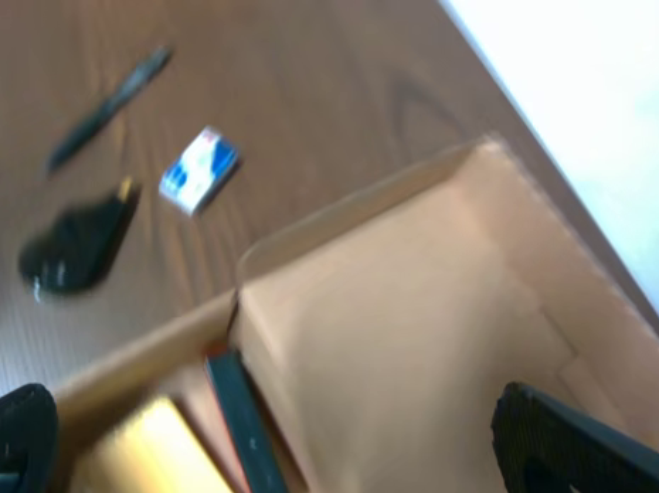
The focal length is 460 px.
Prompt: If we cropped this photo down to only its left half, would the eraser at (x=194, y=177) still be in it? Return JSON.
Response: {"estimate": "yes"}

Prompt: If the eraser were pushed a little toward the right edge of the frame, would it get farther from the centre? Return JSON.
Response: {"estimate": "no"}

